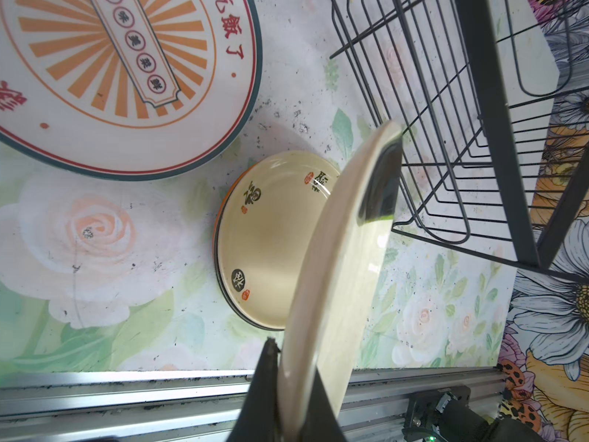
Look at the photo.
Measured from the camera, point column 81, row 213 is 17.2cm away.
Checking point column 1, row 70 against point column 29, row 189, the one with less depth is point column 1, row 70.
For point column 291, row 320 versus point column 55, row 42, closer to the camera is point column 291, row 320.
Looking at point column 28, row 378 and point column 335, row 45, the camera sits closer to point column 28, row 378.
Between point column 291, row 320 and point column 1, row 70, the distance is 18.8cm.
